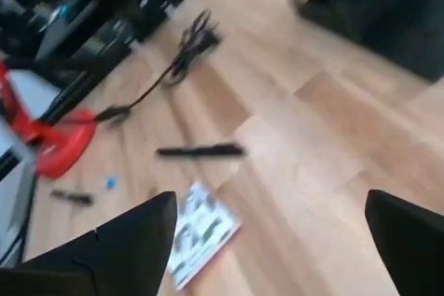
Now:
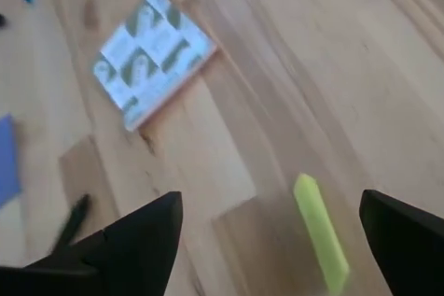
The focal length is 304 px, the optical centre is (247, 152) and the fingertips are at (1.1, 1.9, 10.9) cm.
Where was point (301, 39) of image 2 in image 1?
[295, 219]
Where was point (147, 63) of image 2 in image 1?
[192, 235]
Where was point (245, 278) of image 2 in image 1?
out of view
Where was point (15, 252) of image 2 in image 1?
out of view
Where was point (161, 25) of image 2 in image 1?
[202, 208]
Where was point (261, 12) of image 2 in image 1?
[268, 199]
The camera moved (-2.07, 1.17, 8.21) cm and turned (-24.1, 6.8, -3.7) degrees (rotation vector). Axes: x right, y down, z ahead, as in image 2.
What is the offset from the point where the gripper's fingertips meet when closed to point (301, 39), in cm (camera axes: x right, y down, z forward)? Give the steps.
Match in image 1: (295, 219)
Lens distortion: small
Without the rotation = (295, 219) rotated by (24.1, -6.8, 3.7) degrees = (258, 91)
Parallax in y = 91 − 39 = 52 px
Pixels from centre = 91 − 152 = -61 px
Depth = (focal length × move down − pixels from centre × move ahead) / parallax = (304 × 1.17 − (-61) × 8.21) / 52 = (355.68 − (-500.81)) / 52 = 856.49 / 52 = 16.5 cm
Right of the camera = (x − centre x) × depth / focal length = (301 − 247) × 16.5 / 304 = 2.9 cm
Down from the camera = (y − centre y) × depth / focal length = (39 − 152) × 16.5 / 304 = -6.1 cm
From the fingertips = (right, down, depth) − fingertips = (2.9, -6.1, 16.5) − (1.1, 1.9, 10.9) = (1.8, -8.0, 5.6) cm
Would closing now pinch that exact spot? no
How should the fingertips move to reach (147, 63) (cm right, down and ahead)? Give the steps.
Match in image 1: (192, 235)
Lens distortion: small
Without the rotation = (192, 235) rotated by (24.1, -6.8, 3.7) degrees = (154, 100)
Parallax in y = 100 − 63 = 37 px
Pixels from centre = 100 − 152 = -52 px
Depth = (focal length × move down − pixels from centre × move ahead) / parallax = (304 × 1.17 − (-52) × 8.21) / 37 = (355.68 − (-426.92)) / 37 = 782.6 / 37 = 21.2 cm
Right of the camera = (x − centre x) × depth / focal length = (147 − 247) × 21.2 / 304 = -7.0 cm
Down from the camera = (y − centre y) × depth / focal length = (63 − 152) × 21.2 / 304 = -6.2 cm
From the fingertips = (right, down, depth) − fingertips = (-7.0, -6.2, 21.2) − (1.1, 1.9, 10.9) = (-8.1, -8.1, 10.3) cm
Would closing now pinch that exact spot? no
